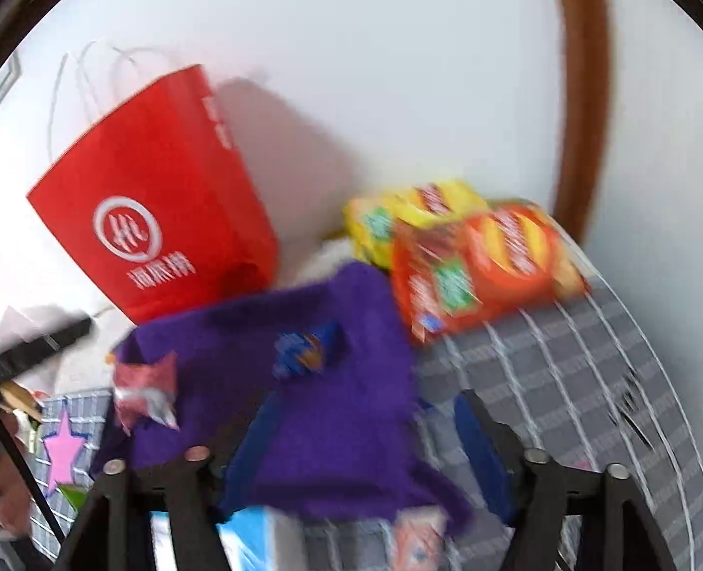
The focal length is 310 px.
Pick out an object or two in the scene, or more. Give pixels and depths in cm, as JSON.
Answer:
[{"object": "blue-and-white box", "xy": [255, 546], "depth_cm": 12.8}, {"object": "blue packet", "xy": [305, 352], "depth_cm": 27.1}, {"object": "grey checked cloth", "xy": [558, 373], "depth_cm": 21.5}]

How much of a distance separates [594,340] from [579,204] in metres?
0.296

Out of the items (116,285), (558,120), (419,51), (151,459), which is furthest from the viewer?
(558,120)

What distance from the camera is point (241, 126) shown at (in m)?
0.316

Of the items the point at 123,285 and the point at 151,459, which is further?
the point at 123,285

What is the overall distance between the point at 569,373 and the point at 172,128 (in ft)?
1.302

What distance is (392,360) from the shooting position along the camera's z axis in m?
0.225

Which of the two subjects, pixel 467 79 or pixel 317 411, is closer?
pixel 317 411

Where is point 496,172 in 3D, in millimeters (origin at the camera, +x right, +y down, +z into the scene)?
(214, -175, 404)

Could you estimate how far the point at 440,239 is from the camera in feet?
0.854

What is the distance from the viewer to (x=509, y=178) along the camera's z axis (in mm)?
411

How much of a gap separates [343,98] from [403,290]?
0.778 ft

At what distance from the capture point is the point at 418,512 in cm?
15.0

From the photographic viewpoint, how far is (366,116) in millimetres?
333

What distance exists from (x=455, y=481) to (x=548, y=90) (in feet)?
1.619

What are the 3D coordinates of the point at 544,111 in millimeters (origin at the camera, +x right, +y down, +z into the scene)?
(277, -266, 332)

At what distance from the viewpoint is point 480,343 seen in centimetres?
25.3

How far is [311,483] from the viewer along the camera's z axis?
20.2 centimetres
